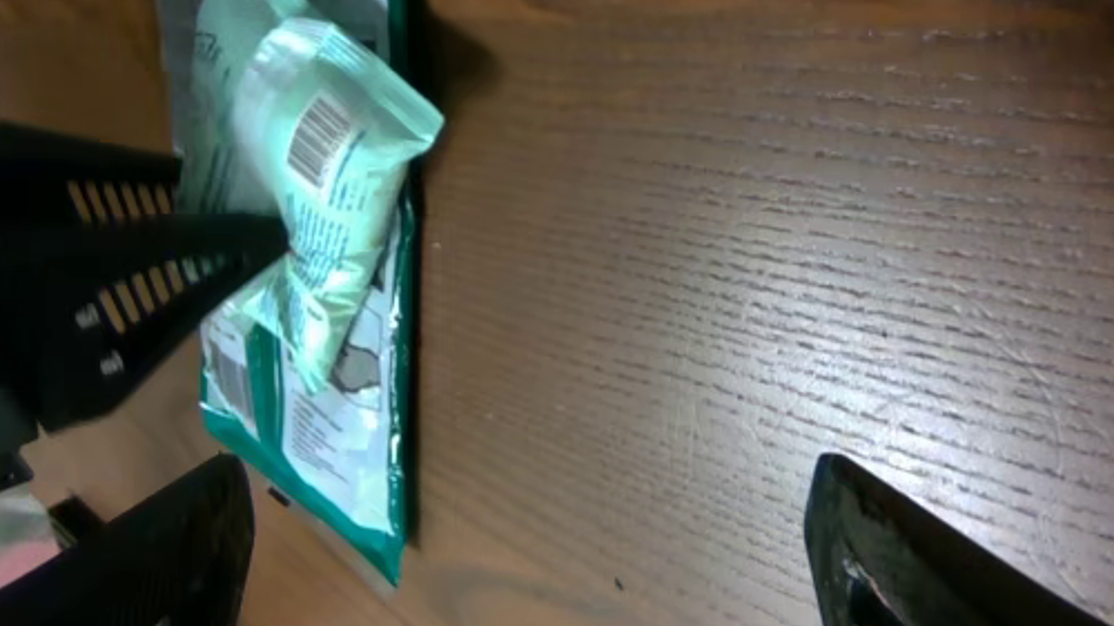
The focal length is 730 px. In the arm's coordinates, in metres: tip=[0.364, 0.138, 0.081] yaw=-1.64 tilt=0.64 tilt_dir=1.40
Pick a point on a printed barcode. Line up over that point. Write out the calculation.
Printed barcode: at (321, 137)
Where the gripper would land: (765, 294)
Gap right in the image ≈ -0.113 m
Gap up in the image ≈ 0.026 m
Image right, in the arm's axes = (cos(yaw), sin(yaw)) = (cos(-1.64), sin(-1.64)) = (-0.069, -0.998)
Image up, in the arm's axes = (-sin(yaw), cos(yaw)) = (0.998, -0.069)
Move = gap right × image right + gap up × image up = -0.113 × (-0.069, -0.998) + 0.026 × (0.998, -0.069) = (0.034, 0.111) m
New position = tip + move = (0.364, 0.138) + (0.034, 0.111) = (0.398, 0.249) m
Distance to move = √(0.034² + 0.111²) = 0.116 m
Lined up before moving (within 0.02 m)? 0.116 ≥ 0.02, so no
